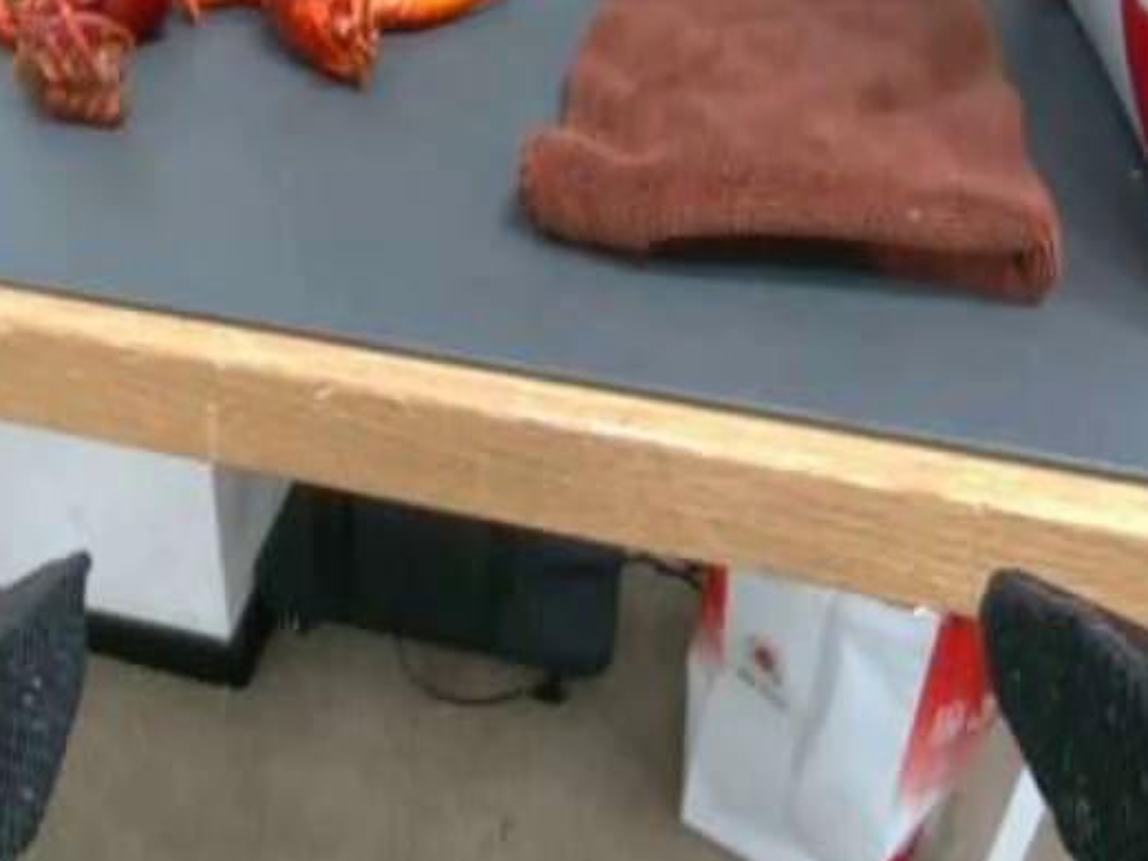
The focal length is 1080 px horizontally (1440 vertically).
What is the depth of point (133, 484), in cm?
120.6
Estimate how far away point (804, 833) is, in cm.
111.5
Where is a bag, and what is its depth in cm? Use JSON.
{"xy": [837, 709], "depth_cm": 102.6}
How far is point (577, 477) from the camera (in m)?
0.232
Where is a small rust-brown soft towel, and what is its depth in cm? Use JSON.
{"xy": [780, 80], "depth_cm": 30.0}
